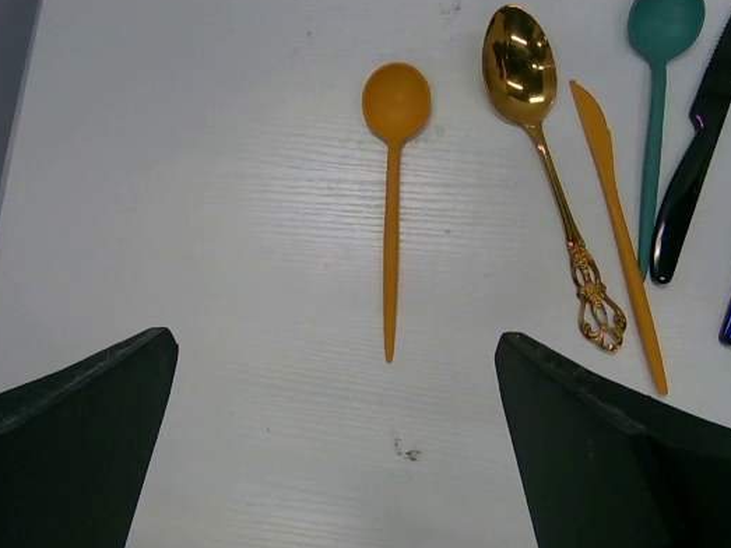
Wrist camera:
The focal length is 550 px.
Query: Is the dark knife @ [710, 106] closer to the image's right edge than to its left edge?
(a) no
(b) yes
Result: (b)
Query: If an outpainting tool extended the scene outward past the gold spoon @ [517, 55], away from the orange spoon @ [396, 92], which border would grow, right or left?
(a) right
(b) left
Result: (a)
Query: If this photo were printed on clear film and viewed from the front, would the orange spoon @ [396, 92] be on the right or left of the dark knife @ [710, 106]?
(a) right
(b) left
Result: (b)
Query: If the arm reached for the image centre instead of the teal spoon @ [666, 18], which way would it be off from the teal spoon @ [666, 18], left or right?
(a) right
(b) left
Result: (b)
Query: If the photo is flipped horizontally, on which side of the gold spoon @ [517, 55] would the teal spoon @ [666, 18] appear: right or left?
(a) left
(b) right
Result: (a)
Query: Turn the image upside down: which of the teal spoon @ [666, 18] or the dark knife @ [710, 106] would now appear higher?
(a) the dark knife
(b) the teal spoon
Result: (a)
